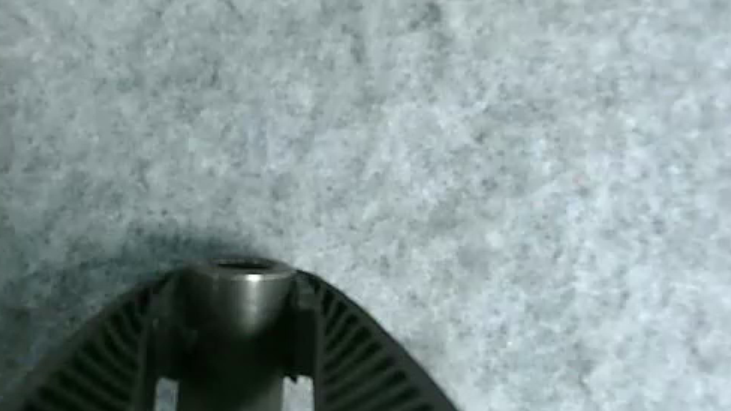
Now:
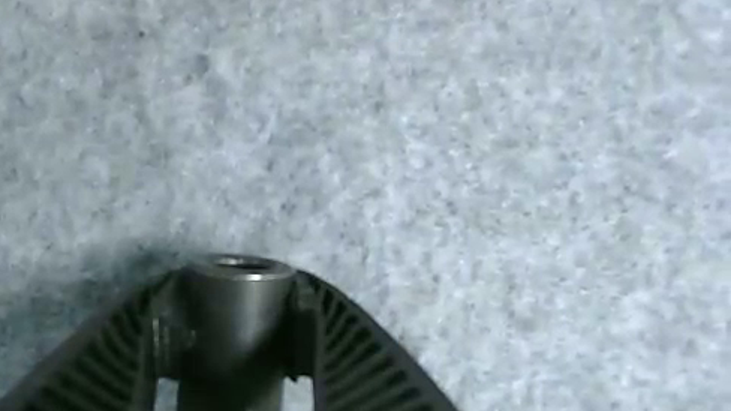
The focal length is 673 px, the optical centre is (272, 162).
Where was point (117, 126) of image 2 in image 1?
[331, 57]
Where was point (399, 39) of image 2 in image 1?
[644, 36]
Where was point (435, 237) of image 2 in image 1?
[634, 252]
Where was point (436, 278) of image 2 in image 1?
[626, 293]
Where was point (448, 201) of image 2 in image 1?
[656, 219]
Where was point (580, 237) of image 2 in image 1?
out of view
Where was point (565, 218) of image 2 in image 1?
out of view
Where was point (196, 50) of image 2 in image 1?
out of view
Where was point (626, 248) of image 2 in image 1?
out of view
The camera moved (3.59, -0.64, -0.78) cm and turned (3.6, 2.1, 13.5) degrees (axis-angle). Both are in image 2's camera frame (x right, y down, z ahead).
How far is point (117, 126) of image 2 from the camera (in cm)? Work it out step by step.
Match in image 1: (331, 57)
Lens distortion: small
Without the rotation = (331, 57) rotated by (-3.6, -2.1, -13.5) degrees = (285, 92)
Shift in x = 285 − 117 = 168 px
Pixels from centre = 285 − 272 = 13 px
Depth = (focal length × move right − pixels from centre × move ahead) / shift = (673 × 3.59 − 13 × (-0.78)) / 168 = (2416.07 − (-10.14)) / 168 = 2426.21 / 168 = 14.4 cm
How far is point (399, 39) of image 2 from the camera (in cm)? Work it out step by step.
Match in image 1: (644, 36)
Lens distortion: small
Without the rotation = (644, 36) rotated by (-3.6, -2.1, -13.5) degrees = (575, 3)
Shift in x = 575 − 399 = 176 px
Pixels from centre = 575 − 272 = 303 px
Depth = (focal length × move right − pixels from centre × move ahead) / shift = (673 × 3.59 − 303 × (-0.78)) / 176 = (2416.07 − (-236.34)) / 176 = 2652.41 / 176 = 15.1 cm
